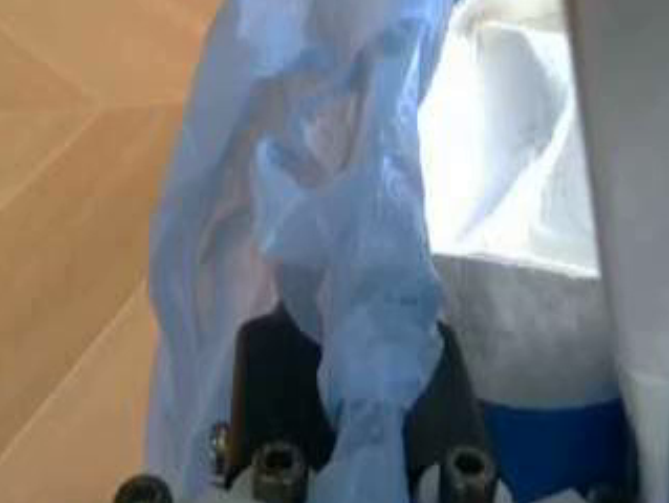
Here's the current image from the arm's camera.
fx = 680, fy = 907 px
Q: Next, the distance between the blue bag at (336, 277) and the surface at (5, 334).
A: Approximately 47.2 cm
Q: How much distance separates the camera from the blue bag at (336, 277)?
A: Approximately 11.5 cm
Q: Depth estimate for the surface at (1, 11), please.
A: Approximately 69.4 cm
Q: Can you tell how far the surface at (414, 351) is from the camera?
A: Approximately 10.9 cm
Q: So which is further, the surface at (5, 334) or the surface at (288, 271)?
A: The surface at (5, 334)
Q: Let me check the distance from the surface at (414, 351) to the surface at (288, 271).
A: Approximately 2.6 cm
